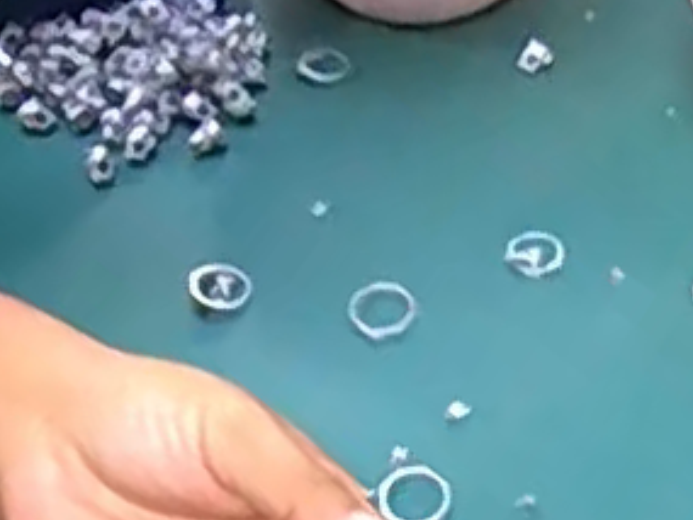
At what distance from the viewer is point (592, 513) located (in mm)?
455

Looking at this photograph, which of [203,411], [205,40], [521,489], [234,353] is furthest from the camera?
[205,40]

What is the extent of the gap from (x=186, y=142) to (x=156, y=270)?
0.217ft

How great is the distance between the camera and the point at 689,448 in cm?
46.9

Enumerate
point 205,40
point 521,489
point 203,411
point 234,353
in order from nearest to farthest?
point 203,411, point 521,489, point 234,353, point 205,40

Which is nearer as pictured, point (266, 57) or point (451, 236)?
point (451, 236)

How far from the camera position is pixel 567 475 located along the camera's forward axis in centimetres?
46.6

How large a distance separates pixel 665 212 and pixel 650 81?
0.073m

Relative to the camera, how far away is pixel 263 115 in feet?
1.940

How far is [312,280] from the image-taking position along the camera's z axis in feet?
1.728

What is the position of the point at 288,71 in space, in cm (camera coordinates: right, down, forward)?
(-2.5, -8.1, 60.8)

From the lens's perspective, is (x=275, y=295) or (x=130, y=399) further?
(x=275, y=295)

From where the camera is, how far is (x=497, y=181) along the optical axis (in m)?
0.559

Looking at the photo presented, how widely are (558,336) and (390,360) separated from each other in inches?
2.43

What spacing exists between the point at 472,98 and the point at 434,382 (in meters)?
0.153

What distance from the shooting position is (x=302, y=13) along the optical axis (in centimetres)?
63.3

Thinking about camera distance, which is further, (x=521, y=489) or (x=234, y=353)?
(x=234, y=353)

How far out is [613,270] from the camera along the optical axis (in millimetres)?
523

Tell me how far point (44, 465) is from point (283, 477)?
76 mm

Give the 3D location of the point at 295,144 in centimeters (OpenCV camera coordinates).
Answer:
(-2.1, -4.7, 57.9)

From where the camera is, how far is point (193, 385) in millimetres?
392

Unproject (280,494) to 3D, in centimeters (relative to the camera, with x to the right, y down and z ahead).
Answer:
(-1.7, 6.1, 37.0)

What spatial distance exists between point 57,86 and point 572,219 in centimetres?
22.5
